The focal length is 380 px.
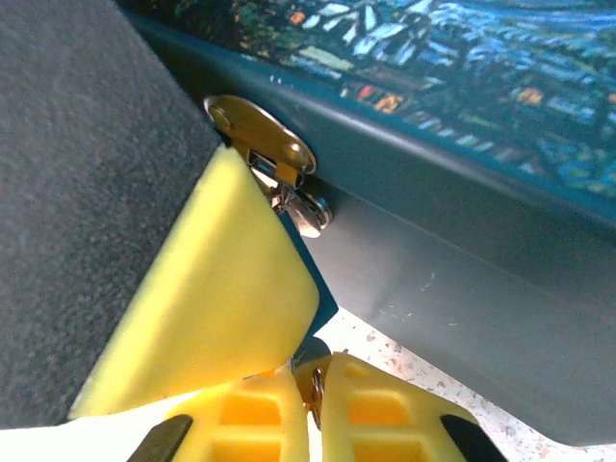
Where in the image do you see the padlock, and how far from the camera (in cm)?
[306,210], 7.6 cm

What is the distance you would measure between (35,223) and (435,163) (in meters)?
0.046

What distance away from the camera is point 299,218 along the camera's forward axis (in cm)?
7.8

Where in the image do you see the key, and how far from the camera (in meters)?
[314,391], 0.075 meters

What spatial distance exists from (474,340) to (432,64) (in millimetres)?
61

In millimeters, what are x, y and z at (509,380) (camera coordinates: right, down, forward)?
(49, 36, 92)

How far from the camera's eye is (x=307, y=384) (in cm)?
7.6

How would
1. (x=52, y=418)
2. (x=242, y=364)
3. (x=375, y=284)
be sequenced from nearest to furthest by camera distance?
(x=52, y=418) → (x=242, y=364) → (x=375, y=284)

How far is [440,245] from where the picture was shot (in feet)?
0.213

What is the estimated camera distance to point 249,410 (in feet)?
0.237

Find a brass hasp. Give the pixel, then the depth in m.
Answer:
(258, 142), 0.068 m

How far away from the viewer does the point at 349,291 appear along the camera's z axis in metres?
0.108

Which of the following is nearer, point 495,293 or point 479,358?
point 495,293

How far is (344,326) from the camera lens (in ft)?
0.452

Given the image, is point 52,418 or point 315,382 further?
point 315,382

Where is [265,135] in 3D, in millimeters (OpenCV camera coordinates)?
(-8, -17, 65)

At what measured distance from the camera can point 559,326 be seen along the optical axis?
0.059m

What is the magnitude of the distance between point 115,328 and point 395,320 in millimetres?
81

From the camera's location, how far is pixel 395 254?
0.074 meters
